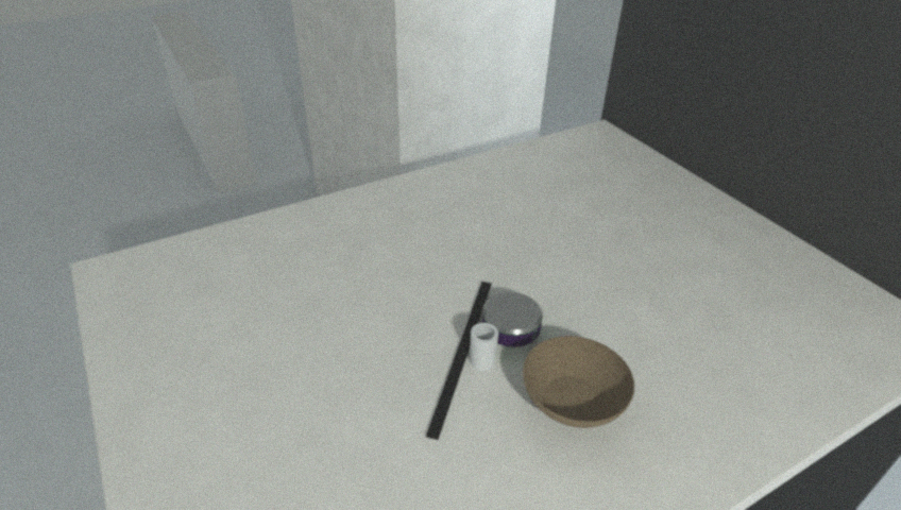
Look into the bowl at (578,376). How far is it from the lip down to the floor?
4.3 centimeters
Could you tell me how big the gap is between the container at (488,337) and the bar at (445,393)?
0.5 centimeters
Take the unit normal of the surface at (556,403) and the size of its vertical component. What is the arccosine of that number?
0°
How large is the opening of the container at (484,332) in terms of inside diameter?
2.7 centimeters
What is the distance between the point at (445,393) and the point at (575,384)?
16.9 centimeters
